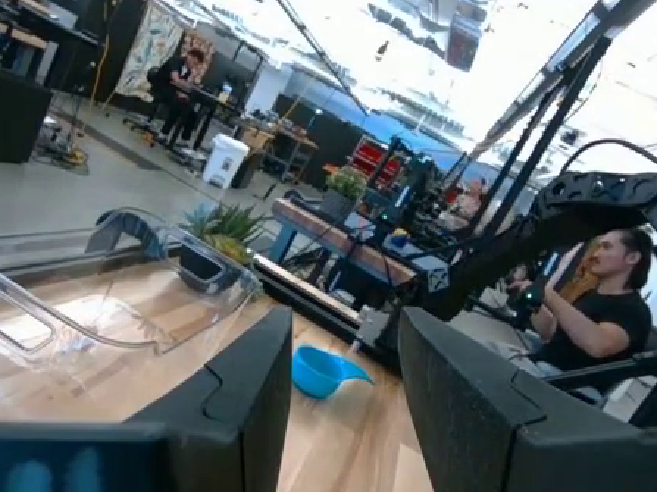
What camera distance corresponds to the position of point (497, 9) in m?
4.179

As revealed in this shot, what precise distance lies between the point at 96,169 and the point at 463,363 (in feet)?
15.029

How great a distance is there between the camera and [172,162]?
5.430m

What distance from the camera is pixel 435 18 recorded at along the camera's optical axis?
4.495 metres

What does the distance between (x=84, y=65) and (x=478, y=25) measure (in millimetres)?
3746

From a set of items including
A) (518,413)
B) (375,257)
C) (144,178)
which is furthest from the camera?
(144,178)

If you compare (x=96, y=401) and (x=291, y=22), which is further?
(x=291, y=22)

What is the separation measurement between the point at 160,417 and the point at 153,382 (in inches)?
16.14

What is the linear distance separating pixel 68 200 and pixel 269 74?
2834mm

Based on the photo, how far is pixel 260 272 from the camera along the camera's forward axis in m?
0.864

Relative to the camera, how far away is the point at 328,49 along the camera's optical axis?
508.1cm

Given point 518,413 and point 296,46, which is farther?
point 296,46

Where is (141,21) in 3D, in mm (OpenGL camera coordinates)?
(-1822, 2191, -4547)

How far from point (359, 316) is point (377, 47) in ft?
15.353

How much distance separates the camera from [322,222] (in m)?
1.903

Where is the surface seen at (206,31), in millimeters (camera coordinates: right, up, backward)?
(-1341, 2349, -5151)

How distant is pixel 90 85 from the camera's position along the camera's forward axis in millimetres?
4623

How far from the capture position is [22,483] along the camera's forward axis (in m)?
0.035

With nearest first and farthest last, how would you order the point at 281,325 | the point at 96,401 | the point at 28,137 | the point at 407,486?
the point at 281,325, the point at 96,401, the point at 407,486, the point at 28,137

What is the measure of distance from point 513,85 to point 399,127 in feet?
3.934

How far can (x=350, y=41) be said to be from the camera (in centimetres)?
504.3

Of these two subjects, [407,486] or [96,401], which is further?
[407,486]

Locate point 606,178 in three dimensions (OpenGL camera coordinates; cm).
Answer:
(29.5, 7.2, -51.7)
